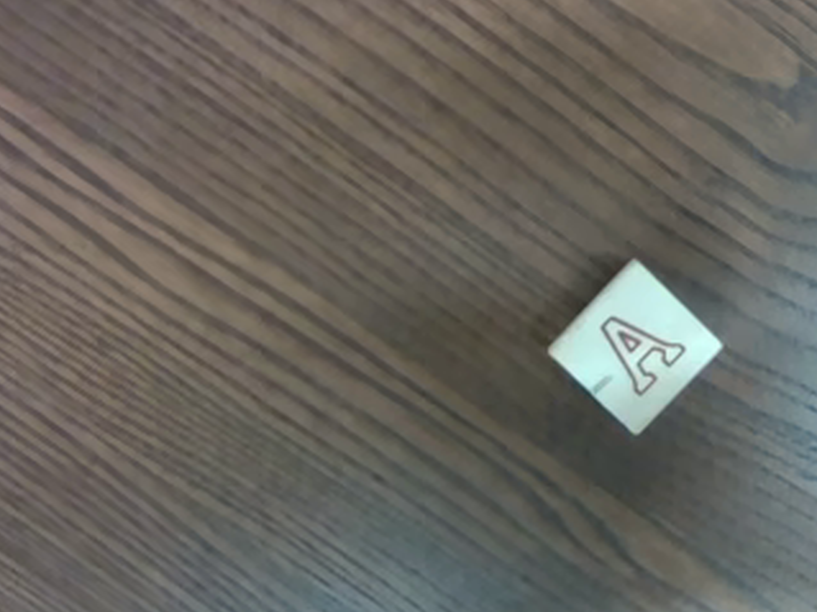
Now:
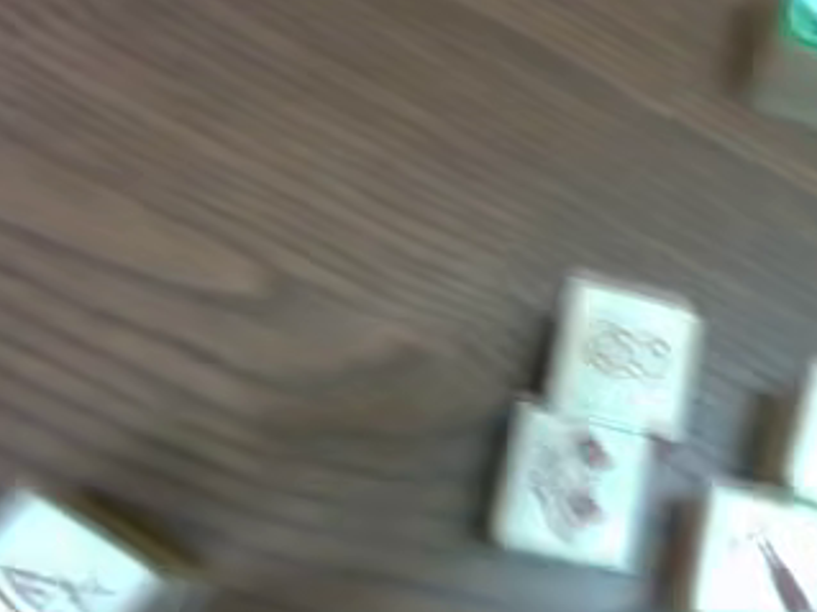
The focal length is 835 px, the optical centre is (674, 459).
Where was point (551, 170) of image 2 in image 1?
out of view
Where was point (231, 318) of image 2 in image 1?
[766, 105]
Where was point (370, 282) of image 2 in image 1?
out of view
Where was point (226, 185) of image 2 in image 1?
out of view
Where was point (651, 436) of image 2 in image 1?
out of view
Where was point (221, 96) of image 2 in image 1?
out of view
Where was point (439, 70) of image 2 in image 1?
out of view
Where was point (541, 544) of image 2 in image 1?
out of view
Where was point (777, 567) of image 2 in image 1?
out of view
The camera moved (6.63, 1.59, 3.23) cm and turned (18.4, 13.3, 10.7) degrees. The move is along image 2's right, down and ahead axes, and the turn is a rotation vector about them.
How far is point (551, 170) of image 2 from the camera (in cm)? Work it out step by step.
In image 1: out of view, so can't triangulate
Estimated depth ~ 22.1 cm
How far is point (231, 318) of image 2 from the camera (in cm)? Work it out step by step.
In image 1: (766, 105)
Lens distortion: small
Corrected for the turn = (766, 105) rotated by (-18.4, -13.3, -10.7) degrees = (532, 398)
Disparity in x = 532 - 231 = 301 px
Pixels from centre = 532 - 674 = -142 px
Depth = (focal length * move right - pixels from centre * move ahead) / disparity = (835 * 6.63 - (-142) * 3.23) / 301 = (5536.05 - (-458.66)) / 301 = 5994.71 / 301 = 19.9 cm
